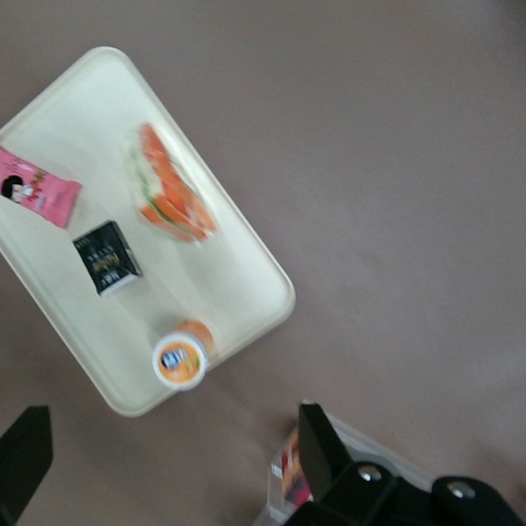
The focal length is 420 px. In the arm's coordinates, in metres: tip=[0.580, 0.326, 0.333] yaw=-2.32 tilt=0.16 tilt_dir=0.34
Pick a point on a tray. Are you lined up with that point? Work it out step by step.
Tray: pixel (226, 282)
Spot straight below the gripper: (242, 293)
Gap right in the picture ≈ -0.018 m
Gap up in the picture ≈ 0.013 m
Picture right, in the arm's axes = (cos(yaw), sin(yaw)) = (cos(-2.32), sin(-2.32)) = (-0.681, -0.732)
Picture up, in the arm's axes = (-sin(yaw), cos(yaw)) = (0.732, -0.681)
Move = gap right * picture right + gap up * picture up = -0.018 * (-0.681, -0.732) + 0.013 * (0.732, -0.681) = (0.022, 0.004) m
New position = tip + move = (0.580, 0.326) + (0.022, 0.004) = (0.602, 0.330) m
Length of the move = sqrt(0.022^2 + 0.004^2) = 0.022 m
Lined up (within 0.02 m)? 0.022 >= 0.02, so no
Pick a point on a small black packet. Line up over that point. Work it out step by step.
Small black packet: pixel (104, 251)
Spot straight below the gripper: (242, 293)
Gap right in the picture ≈ -0.154 m
Gap up in the picture ≈ 0.052 m
Picture right, in the arm's axes = (cos(yaw), sin(yaw)) = (cos(-2.32), sin(-2.32)) = (-0.681, -0.732)
Picture up, in the arm's axes = (-sin(yaw), cos(yaw)) = (0.732, -0.681)
Move = gap right * picture right + gap up * picture up = -0.154 * (-0.681, -0.732) + 0.052 * (0.732, -0.681) = (0.143, 0.077) m
New position = tip + move = (0.580, 0.326) + (0.143, 0.077) = (0.723, 0.403) m
Length of the move = sqrt(0.143^2 + 0.077^2) = 0.162 m
Lined up to begin with (within 0.02 m)? 0.162 >= 0.02, so no
